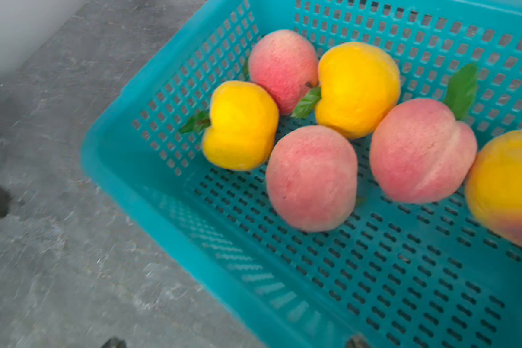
Operator: Looking at this photo directly, which side of the picture is the green leaf near (461, 95) on, right or left?
Robot: right
Operator: Which way should I push the pink-red fuzzy toy peach near (314, 165) to get it farther from the green leaf near (461, 95): right or left, from the camera's view?
Robot: left
Operator: If the image is covered over from the bottom upward, is the pink-red fuzzy toy peach near (314, 165) hidden before the pink peach near (282, 59)?
Robot: yes
